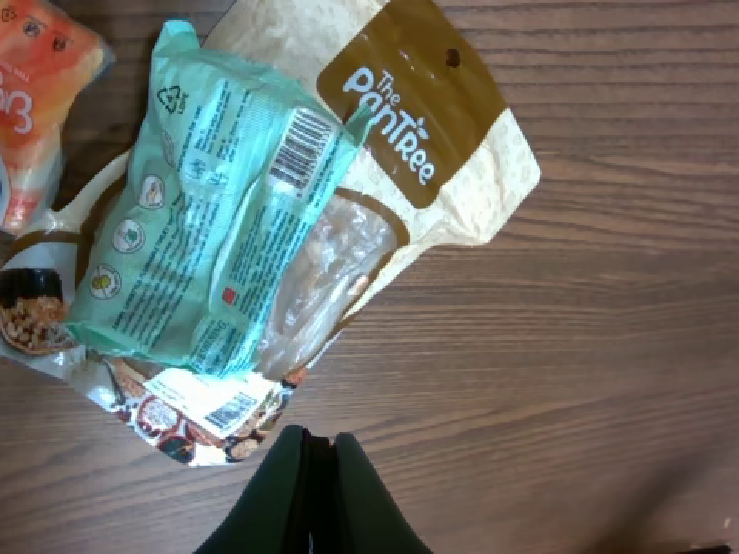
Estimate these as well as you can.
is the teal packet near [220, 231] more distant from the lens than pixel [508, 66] Nope
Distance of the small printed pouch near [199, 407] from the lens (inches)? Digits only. 8.7
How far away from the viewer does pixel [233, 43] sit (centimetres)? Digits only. 18.5
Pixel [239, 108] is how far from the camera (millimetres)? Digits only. 163
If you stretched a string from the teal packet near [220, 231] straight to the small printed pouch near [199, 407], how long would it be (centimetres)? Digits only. 9.2
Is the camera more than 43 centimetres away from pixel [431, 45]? Nope
